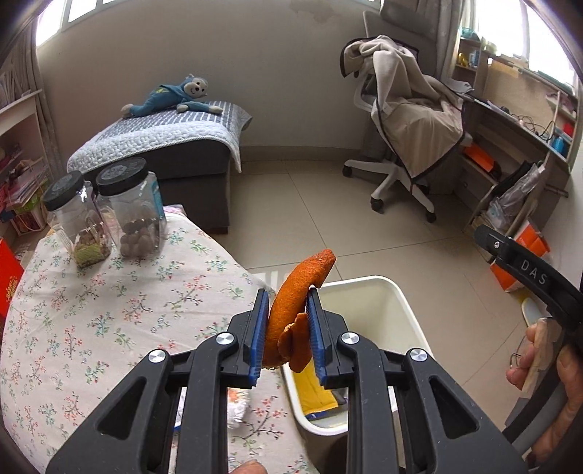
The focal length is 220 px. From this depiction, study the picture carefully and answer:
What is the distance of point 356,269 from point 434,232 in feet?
1.78

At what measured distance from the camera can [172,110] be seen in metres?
0.67

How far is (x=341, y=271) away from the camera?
71.8 cm

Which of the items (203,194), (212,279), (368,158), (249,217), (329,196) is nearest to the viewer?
(212,279)

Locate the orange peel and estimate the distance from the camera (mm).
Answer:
[292, 306], 104 mm

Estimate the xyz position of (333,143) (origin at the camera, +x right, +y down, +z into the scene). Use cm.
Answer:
(28.7, -59.8, 126.6)

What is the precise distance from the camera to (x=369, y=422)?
40 millimetres

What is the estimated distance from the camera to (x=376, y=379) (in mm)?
55

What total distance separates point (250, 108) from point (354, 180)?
67.8 cm

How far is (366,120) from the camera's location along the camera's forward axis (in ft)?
3.89

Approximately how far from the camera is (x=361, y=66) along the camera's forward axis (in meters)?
0.76

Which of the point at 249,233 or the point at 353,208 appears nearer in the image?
the point at 249,233

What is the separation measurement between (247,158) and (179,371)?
1254 mm

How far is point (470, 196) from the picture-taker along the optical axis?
3.888 ft

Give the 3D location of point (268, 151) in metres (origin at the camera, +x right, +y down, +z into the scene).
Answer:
(-0.104, -0.506, 1.197)

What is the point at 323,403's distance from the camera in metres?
0.32

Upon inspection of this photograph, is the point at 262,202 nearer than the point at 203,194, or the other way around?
the point at 203,194

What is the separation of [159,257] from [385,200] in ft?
3.44
